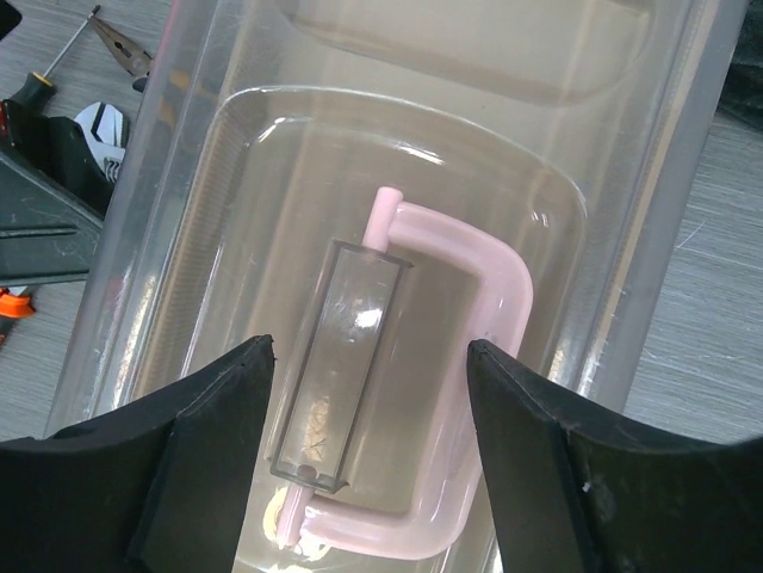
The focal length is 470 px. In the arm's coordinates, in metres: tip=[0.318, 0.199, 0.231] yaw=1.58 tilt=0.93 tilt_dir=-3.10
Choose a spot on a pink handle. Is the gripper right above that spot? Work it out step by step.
Pink handle: at (420, 534)
Going straight down, the gripper lands at: (369, 347)
Error right in the picture ≈ 0.015 m
Error up in the picture ≈ -0.060 m
Picture right, in the arm's axes = (cos(yaw), sin(yaw)) = (cos(1.58), sin(1.58)) = (-0.009, 1.000)
Picture up, in the arm's axes = (-sin(yaw), cos(yaw)) = (-1.000, -0.009)
Move = error right × picture right + error up × picture up = 0.015 × (-0.009, 1.000) + (-0.060) × (-1.000, -0.009) = (0.060, 0.016) m
New position = tip + move = (0.318, 0.199) + (0.060, 0.016) = (0.378, 0.215) m
Distance to move = √(0.060² + 0.016²) = 0.062 m
Lined up (within 0.02 m)? 0.062 ≥ 0.02, so no
